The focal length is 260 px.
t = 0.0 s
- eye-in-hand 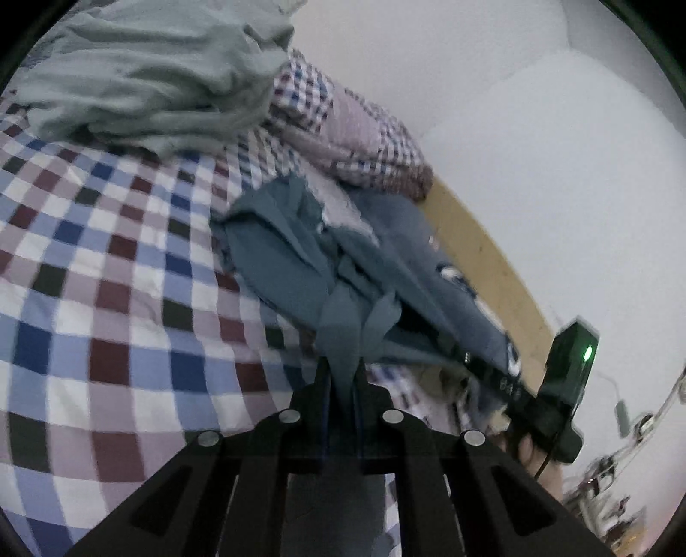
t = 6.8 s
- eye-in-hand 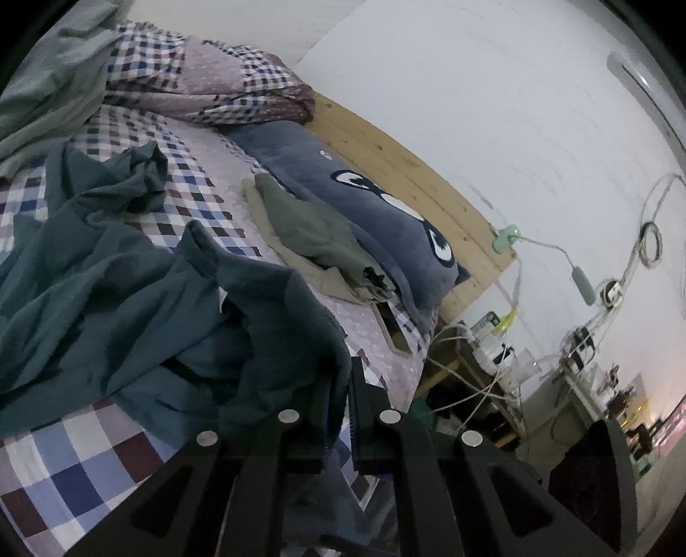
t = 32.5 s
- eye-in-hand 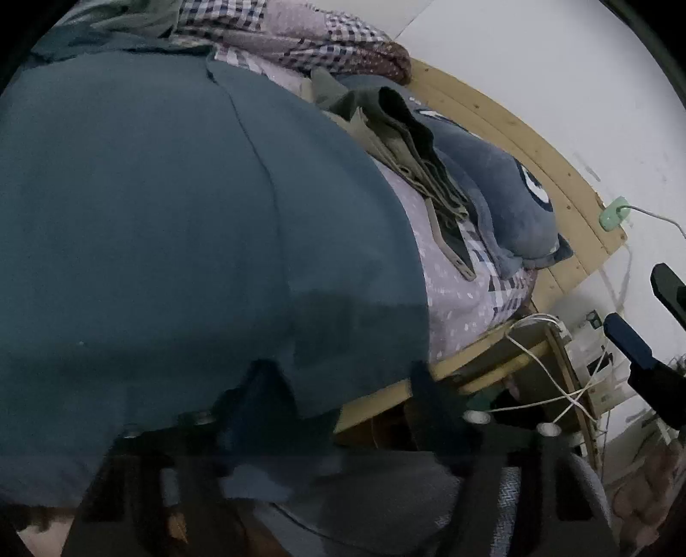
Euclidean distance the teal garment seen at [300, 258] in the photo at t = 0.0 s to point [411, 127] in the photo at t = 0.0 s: 1469 millimetres
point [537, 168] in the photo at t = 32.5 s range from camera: 558 millimetres
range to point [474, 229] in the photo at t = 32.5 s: 411 millimetres
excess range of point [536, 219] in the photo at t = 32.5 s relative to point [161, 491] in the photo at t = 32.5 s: 329 millimetres
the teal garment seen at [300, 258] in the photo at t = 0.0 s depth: 215 millimetres
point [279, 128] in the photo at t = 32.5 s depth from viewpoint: 151 millimetres
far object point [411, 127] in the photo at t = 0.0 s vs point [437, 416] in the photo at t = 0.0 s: point [411, 127] in the photo at t = 0.0 s
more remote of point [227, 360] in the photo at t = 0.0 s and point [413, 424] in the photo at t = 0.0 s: point [227, 360] in the photo at t = 0.0 s
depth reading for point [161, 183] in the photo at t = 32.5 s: 86 millimetres
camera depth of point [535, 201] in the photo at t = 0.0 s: 891 millimetres
